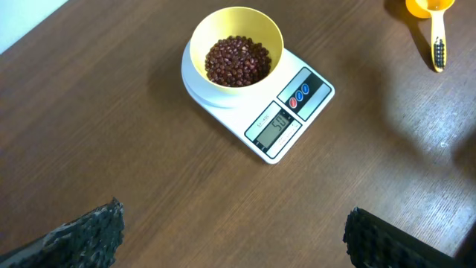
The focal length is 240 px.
am i left of the white scale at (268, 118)
yes

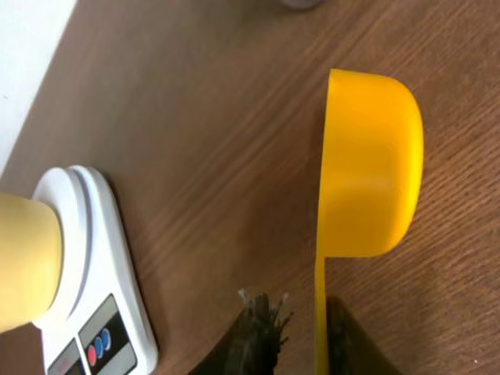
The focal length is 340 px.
am i left of the yellow scoop at (372, 140)
yes

